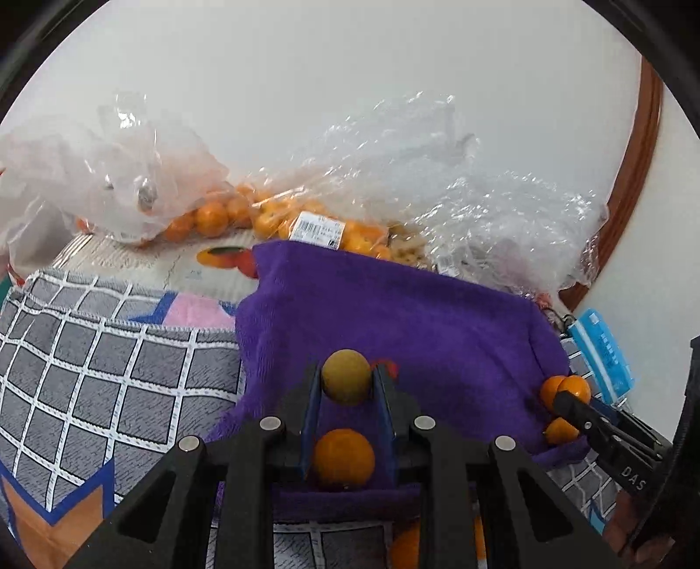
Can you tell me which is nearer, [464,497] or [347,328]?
[464,497]

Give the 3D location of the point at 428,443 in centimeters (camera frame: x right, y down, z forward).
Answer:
(2.4, 4.1, 6.9)

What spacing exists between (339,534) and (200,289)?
20.9 centimetres

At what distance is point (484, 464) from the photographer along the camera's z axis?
0.062m

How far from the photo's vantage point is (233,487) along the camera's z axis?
0.165 ft

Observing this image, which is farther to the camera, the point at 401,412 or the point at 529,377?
the point at 529,377

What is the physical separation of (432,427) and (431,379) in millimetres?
141

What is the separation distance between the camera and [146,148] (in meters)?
0.131

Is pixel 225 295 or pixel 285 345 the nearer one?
pixel 285 345

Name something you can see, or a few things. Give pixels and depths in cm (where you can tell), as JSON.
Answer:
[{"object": "orange citrus fruit", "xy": [344, 458], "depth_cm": 11.4}, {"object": "grey checked cloth", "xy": [110, 372]}, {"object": "purple towel", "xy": [394, 315], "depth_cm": 25.1}, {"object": "small yellowish-green fruit", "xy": [346, 375], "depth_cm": 11.0}]

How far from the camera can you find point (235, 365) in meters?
0.164

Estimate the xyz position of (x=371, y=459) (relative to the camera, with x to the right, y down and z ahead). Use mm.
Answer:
(13, 80, 121)

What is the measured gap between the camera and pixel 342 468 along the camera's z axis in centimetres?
11.1

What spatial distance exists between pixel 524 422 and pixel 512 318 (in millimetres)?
150

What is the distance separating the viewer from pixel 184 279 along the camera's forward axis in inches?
8.28

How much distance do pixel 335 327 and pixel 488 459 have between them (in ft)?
0.531

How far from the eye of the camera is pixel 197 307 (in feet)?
0.632

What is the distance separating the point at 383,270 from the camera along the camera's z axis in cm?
25.6
